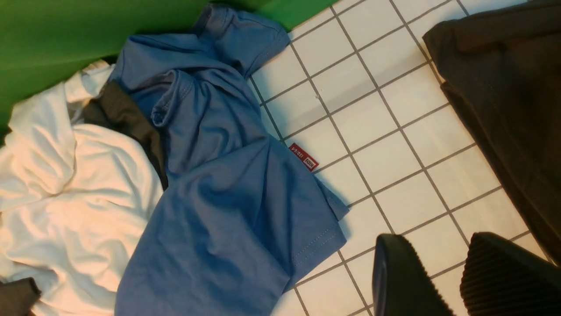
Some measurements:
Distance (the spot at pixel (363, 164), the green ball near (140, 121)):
Not in this picture
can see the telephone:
Nope
range to the spot at pixel (543, 238):
303 mm
the small red tag z distance from camera:
352 mm
